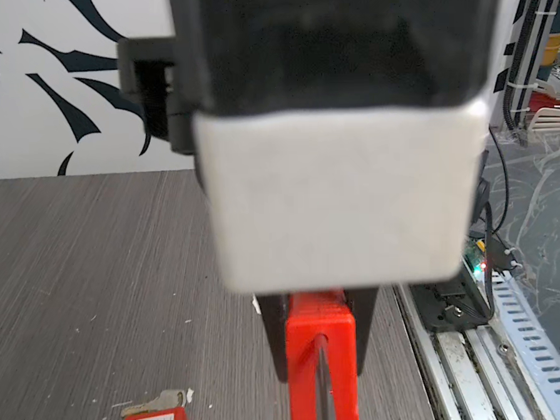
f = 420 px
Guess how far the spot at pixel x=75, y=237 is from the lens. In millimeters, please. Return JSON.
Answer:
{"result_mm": 565}
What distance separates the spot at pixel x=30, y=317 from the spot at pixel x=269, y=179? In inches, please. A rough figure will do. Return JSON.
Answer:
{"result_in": 20}
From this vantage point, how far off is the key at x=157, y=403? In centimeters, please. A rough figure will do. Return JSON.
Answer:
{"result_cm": 37}
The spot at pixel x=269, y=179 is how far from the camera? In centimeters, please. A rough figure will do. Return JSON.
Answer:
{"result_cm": 4}
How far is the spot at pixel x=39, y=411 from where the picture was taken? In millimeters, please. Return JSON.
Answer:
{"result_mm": 375}
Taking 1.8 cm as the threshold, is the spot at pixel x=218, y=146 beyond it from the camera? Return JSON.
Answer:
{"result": true}
